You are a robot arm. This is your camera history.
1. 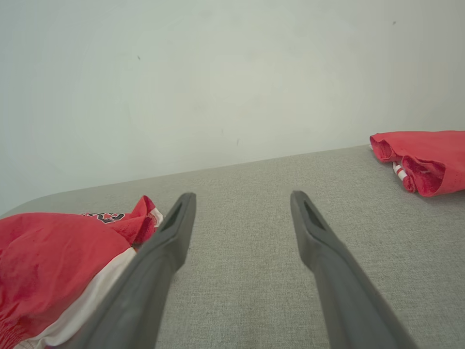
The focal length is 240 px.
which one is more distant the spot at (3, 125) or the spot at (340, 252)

spot at (3, 125)

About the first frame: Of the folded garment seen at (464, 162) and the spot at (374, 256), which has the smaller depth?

spot at (374, 256)

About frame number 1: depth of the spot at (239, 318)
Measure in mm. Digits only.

183

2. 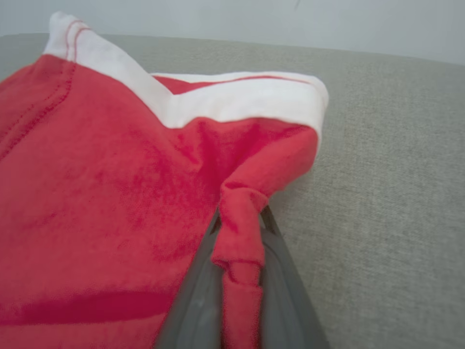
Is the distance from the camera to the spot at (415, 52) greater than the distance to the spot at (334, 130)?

Yes.

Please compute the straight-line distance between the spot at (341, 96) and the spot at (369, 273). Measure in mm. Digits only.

140

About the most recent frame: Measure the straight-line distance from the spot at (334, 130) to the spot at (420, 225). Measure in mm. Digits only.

78

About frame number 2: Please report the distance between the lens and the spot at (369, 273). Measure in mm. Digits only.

96

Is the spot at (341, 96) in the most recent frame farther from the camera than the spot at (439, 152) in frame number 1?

No.

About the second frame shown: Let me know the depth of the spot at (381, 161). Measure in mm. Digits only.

134

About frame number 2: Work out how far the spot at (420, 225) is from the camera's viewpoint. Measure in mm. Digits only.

106

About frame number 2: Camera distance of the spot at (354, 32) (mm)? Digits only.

365

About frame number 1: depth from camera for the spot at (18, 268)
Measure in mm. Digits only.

213

